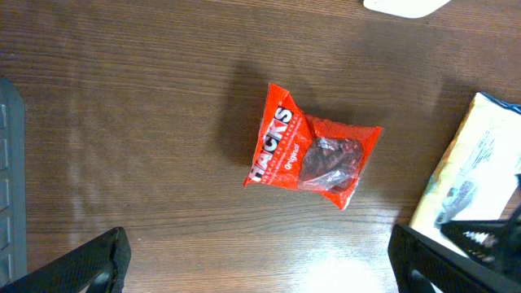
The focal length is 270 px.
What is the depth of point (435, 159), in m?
0.38
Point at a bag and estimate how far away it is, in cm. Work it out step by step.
Pixel: (313, 150)
Endpoints: (258, 135), (365, 163)
Span in the image = sqrt((365 - 258)^2 + (163 - 135)^2) = 111 px
True span: about 13.4 cm
Distance = focal length * true span / span in the image = 270 * 13.4 / 111 = 32.6 cm
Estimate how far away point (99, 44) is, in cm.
28.2
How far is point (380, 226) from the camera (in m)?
0.37
